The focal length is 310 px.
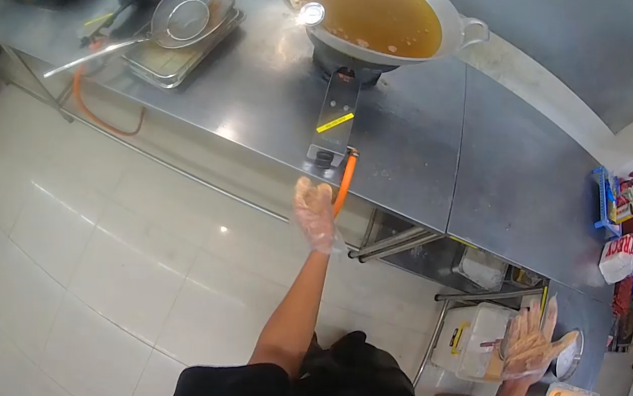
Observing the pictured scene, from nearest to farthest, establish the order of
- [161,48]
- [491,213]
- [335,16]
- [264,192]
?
[335,16]
[161,48]
[491,213]
[264,192]

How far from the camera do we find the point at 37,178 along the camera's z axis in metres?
1.631

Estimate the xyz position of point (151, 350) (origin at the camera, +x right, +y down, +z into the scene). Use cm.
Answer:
(-80.2, 81.0, 127.3)

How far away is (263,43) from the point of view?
894mm

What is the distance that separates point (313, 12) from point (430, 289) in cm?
153.9

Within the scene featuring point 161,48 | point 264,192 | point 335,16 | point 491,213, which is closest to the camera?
point 335,16

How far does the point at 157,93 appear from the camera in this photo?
2.683 feet

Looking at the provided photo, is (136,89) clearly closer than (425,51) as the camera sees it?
No

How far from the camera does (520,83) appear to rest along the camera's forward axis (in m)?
1.184

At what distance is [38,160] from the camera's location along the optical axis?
1.614m

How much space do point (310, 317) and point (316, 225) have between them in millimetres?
184

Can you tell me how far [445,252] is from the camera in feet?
5.050

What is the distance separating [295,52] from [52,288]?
5.726 ft

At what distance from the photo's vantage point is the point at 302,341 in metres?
0.468

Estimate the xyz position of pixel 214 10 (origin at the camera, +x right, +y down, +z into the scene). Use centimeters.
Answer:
(-31.7, -59.9, 81.6)

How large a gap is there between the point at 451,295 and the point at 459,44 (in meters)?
1.368

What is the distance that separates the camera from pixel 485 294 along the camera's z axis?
1.464m

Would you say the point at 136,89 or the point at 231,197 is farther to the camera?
the point at 231,197

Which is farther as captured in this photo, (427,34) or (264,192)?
(264,192)

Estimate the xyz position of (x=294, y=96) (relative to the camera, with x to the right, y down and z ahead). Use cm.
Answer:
(-6.1, -29.8, 86.9)

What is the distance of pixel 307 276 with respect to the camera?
1.844ft

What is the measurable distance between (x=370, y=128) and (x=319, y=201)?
12.52 inches

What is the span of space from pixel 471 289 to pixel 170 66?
5.626ft
